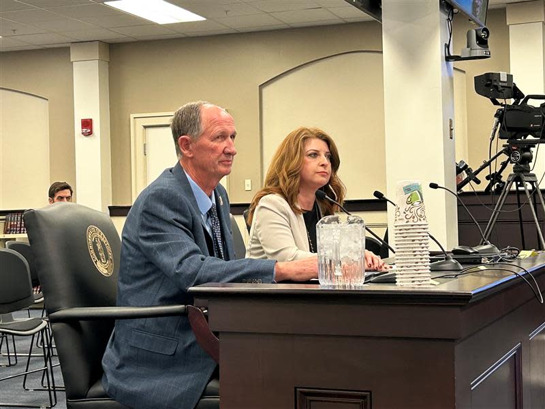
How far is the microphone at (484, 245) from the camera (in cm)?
252.9
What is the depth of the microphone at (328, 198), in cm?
258.0
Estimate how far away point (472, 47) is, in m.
5.62
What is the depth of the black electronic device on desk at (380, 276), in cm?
180.8
